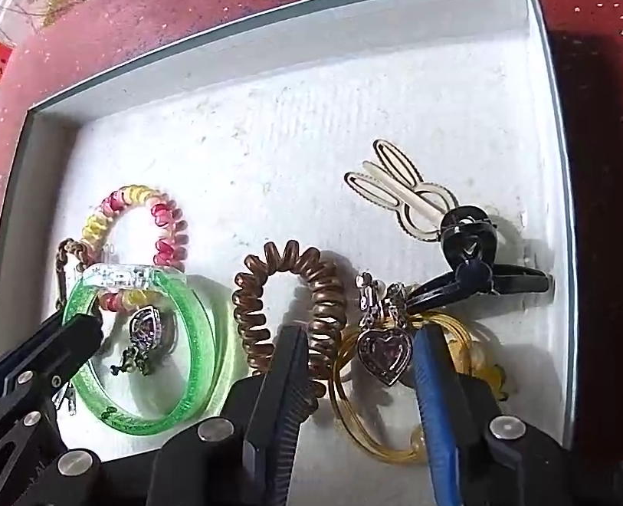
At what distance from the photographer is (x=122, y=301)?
0.679 ft

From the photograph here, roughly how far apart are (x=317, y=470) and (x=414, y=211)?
0.321ft

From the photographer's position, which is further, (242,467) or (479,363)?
(479,363)

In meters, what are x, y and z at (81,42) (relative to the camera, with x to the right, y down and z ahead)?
(-0.187, -0.162, 0.317)

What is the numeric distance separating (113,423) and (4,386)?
0.053 m

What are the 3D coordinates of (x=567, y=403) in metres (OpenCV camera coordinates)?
(0.061, 0.038, 0.098)

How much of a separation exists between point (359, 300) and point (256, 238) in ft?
0.169

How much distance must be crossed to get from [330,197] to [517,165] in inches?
2.70

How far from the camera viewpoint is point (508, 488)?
0.069 m

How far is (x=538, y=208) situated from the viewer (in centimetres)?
13.8

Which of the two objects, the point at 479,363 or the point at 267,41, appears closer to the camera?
the point at 479,363

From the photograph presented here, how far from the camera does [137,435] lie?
200 mm

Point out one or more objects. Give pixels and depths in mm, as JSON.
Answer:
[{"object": "heart pendant", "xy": [386, 351], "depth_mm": 146}, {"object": "cream rabbit-shaped hair clip", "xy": [401, 182], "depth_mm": 161}]

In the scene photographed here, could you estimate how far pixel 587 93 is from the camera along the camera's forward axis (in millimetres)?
137

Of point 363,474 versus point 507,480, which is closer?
point 507,480

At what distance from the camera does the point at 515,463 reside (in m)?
0.071

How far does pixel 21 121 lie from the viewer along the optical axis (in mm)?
342

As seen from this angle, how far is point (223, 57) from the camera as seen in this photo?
7.72 inches
